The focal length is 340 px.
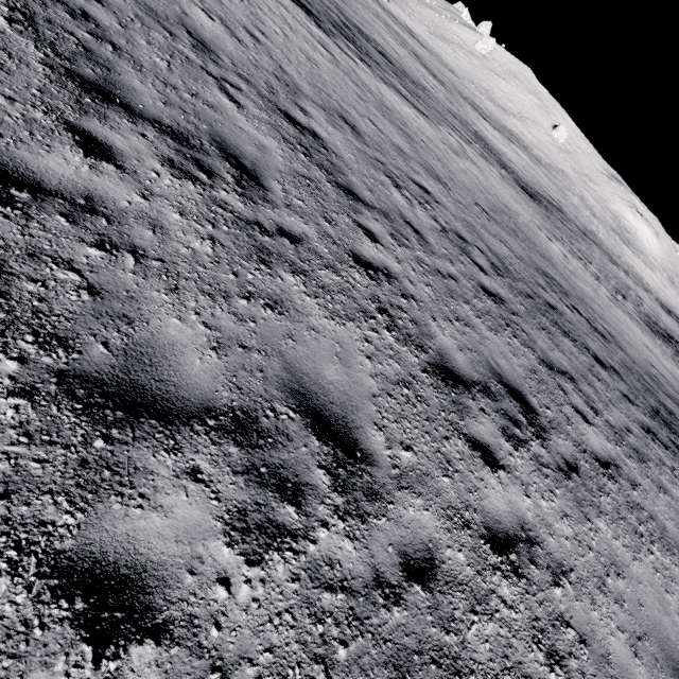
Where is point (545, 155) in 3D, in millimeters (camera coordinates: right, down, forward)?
(35386, -31565, 58219)

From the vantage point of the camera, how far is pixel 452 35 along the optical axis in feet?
224

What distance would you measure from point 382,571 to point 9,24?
274 inches

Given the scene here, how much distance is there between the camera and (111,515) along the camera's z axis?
2.00 m

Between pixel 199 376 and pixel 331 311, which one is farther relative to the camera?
pixel 331 311

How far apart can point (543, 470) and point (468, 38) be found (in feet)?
313

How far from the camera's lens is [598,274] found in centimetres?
2250

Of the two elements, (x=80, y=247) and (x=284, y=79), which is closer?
(x=80, y=247)

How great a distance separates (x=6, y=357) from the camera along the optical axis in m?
2.14

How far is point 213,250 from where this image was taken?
3744 mm

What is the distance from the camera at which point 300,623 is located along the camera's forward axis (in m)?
2.25

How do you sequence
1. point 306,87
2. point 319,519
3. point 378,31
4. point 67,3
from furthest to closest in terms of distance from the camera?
point 378,31
point 306,87
point 67,3
point 319,519

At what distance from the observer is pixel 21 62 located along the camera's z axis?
3.67m

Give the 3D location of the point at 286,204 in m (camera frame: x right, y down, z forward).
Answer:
(-0.80, -2.07, 5.19)

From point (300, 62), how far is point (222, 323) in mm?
10920

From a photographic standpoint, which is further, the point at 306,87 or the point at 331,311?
the point at 306,87

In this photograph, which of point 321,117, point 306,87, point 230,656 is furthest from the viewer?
point 306,87

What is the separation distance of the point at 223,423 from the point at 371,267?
12.2ft

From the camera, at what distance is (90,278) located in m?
2.75

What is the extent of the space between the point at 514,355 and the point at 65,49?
27.5 feet

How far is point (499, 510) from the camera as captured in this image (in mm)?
3986

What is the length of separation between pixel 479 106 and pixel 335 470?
59499 millimetres

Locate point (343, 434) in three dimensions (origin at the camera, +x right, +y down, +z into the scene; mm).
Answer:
(36, 931, 3330)
